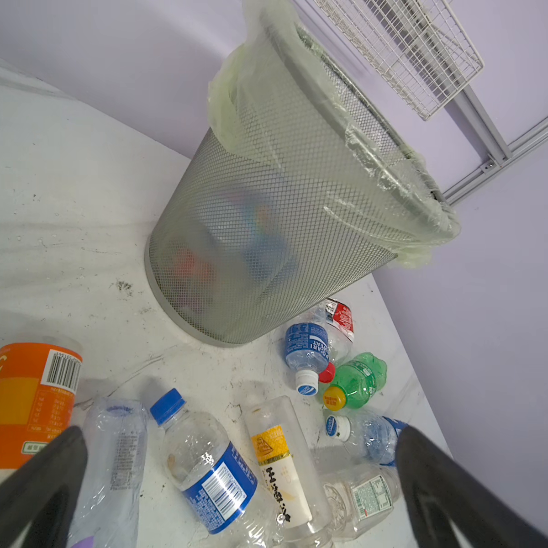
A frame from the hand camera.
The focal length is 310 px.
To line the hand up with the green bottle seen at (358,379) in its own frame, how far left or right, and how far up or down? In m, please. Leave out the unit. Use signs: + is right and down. +0.176, +0.268
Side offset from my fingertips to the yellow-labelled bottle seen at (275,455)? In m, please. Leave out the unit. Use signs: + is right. +0.033
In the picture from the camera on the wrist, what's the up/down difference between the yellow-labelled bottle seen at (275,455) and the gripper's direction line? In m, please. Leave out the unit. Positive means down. +0.226
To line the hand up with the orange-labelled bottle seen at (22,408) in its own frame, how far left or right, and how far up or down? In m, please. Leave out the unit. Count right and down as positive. -0.149, +0.082
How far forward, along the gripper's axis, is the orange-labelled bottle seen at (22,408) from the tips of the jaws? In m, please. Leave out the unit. 0.083
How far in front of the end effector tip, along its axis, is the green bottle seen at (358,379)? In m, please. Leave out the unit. 0.290
